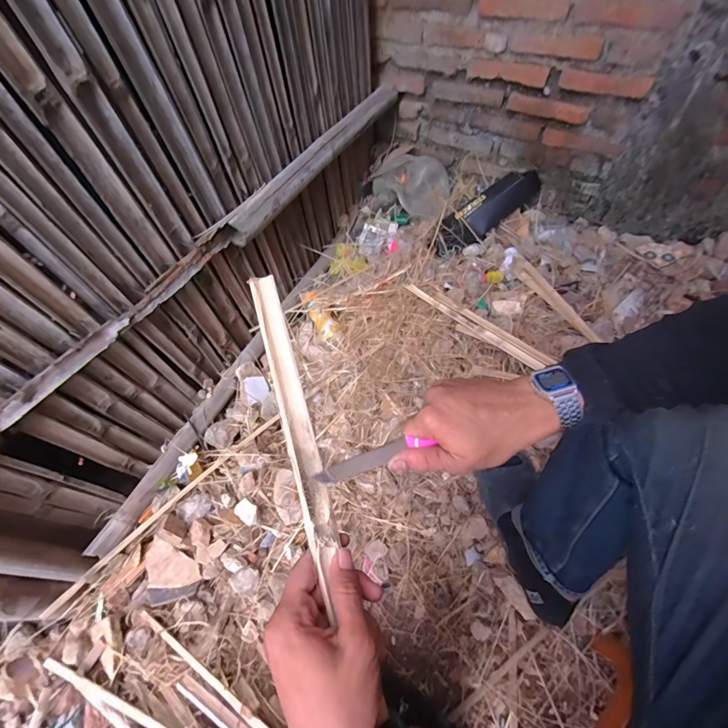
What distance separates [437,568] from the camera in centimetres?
72.8

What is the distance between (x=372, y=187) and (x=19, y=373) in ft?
3.49

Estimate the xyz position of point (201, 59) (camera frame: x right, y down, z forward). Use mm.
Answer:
(-278, -521, 623)

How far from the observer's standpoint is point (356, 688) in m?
0.23

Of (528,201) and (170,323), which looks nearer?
(170,323)

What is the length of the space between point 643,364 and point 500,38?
109.4 cm

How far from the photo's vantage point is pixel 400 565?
28.79 inches

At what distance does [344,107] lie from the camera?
3.363 ft

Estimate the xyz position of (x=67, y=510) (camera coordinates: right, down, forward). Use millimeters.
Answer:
(-541, 267, 662)

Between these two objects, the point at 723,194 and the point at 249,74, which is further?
the point at 723,194

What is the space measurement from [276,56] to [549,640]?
1259 mm

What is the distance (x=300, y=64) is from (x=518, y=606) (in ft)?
4.00

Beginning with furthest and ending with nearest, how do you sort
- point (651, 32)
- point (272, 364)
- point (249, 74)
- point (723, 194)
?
point (723, 194)
point (651, 32)
point (249, 74)
point (272, 364)

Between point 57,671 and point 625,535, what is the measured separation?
3.047 feet

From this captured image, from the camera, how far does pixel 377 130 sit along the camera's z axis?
1229 mm

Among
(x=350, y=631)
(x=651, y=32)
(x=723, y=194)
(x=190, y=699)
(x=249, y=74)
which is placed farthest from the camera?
(x=723, y=194)

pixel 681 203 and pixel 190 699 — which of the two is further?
pixel 681 203

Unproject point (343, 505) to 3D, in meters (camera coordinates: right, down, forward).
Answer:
(-0.043, 0.301, 0.777)

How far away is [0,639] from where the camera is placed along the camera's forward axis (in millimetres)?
660

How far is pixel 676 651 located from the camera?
359 millimetres

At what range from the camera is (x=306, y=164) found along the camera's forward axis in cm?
87.1

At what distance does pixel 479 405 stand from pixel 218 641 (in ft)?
2.23

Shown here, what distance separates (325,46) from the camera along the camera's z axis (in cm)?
87.5
